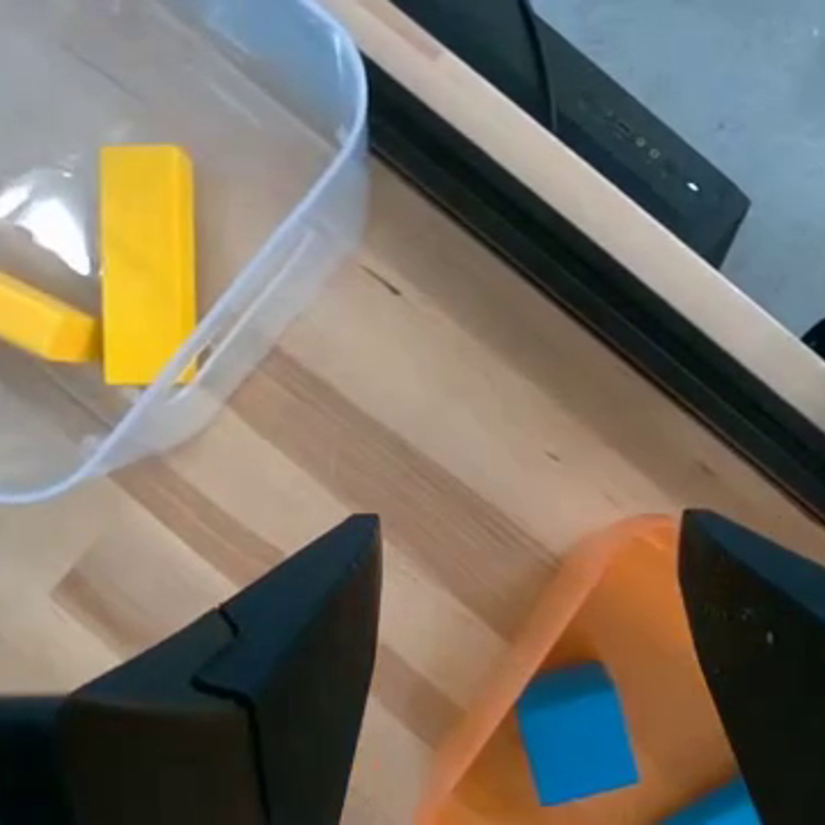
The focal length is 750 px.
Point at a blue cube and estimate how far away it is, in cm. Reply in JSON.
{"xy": [569, 709], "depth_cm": 22.0}
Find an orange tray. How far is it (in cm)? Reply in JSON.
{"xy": [608, 617], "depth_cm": 25.1}
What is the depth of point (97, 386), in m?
0.251
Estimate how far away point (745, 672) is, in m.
0.086
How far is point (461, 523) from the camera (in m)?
0.252
